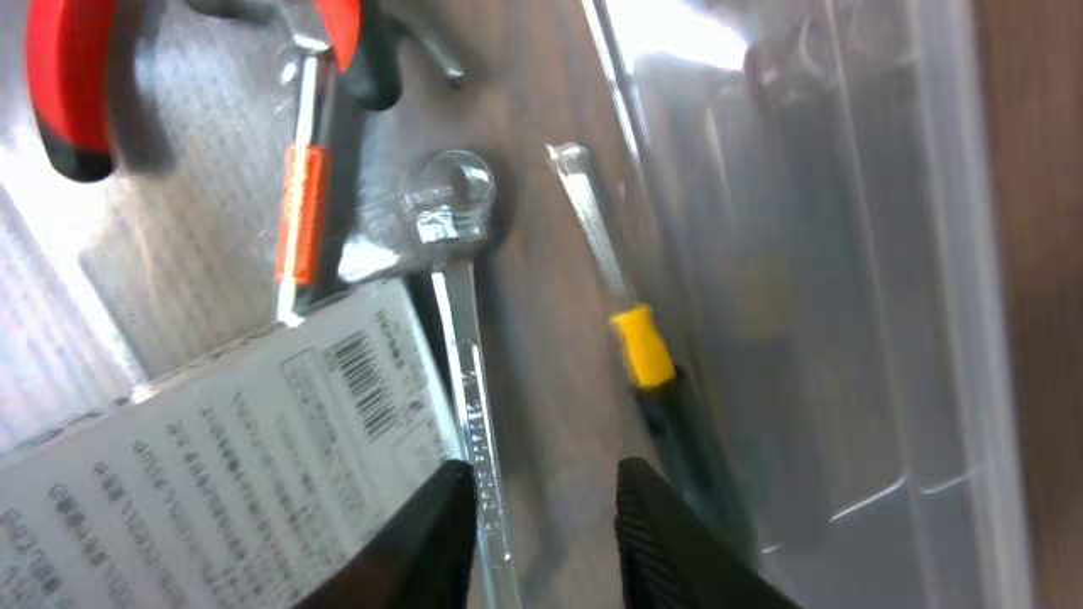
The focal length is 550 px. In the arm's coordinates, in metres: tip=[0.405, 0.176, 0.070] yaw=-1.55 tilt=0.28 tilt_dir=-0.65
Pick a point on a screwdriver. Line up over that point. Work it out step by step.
Screwdriver: at (679, 425)
Going straight down, the gripper lands at: (492, 359)
Error right in the image ≈ 0.062 m
Error up in the image ≈ -0.024 m
Image right, in the arm's axes = (cos(yaw), sin(yaw)) = (cos(-1.55), sin(-1.55)) = (0.021, -1.000)
Image up, in the arm's axes = (-sin(yaw), cos(yaw)) = (1.000, 0.021)
Move = error right × image right + error up × image up = 0.062 × (0.021, -1.000) + (-0.024) × (1.000, 0.021) = (-0.023, -0.063) m
New position = tip + move = (0.405, 0.176) + (-0.023, -0.063) = (0.382, 0.113) m
Distance to move = √((-0.023)² + (-0.063)²) = 0.067 m
Lined up already (within 0.02 m)? 0.067 ≥ 0.02, so no
